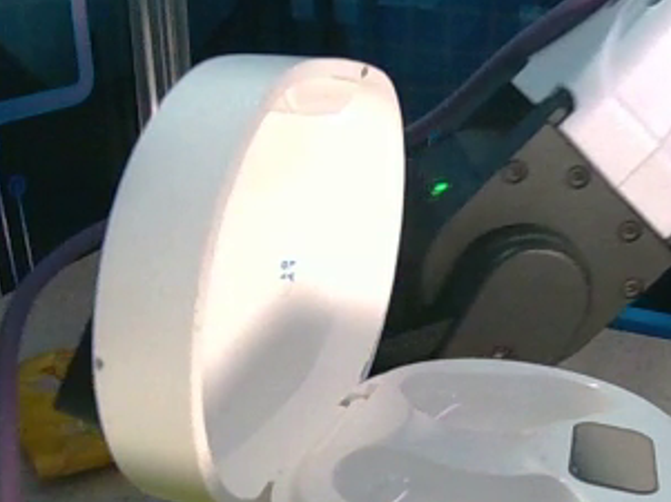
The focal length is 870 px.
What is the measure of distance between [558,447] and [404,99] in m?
0.721

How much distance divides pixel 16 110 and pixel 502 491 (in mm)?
753

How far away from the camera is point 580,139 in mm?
221

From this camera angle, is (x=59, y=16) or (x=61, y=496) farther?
(x=59, y=16)

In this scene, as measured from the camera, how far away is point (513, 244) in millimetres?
220

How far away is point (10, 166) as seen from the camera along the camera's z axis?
762 mm

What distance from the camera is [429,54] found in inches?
29.68

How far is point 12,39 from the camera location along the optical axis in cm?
74.3

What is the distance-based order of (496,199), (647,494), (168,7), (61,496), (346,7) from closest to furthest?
(647,494) < (496,199) < (61,496) < (346,7) < (168,7)

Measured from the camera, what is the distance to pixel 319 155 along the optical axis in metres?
0.098

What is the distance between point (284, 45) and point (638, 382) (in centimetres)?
44.4

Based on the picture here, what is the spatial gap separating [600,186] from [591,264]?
0.073 ft

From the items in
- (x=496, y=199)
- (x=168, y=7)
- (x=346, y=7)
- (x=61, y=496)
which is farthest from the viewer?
(x=168, y=7)

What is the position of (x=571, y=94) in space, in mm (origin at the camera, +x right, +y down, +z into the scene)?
(63, -41, 224)

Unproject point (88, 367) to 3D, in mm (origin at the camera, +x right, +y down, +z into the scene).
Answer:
(-64, 31, 241)

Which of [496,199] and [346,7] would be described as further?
[346,7]

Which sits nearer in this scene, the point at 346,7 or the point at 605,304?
the point at 605,304

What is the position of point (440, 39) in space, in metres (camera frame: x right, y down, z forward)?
(0.091, -0.182, 0.744)

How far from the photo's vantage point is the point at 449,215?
0.229 meters

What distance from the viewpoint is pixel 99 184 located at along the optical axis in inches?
33.65

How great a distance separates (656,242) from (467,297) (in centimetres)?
5.6

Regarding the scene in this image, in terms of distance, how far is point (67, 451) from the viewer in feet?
1.709
